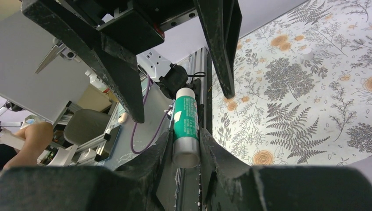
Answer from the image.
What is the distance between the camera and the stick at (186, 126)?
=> 13.7 cm
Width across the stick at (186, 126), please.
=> 1.9 cm
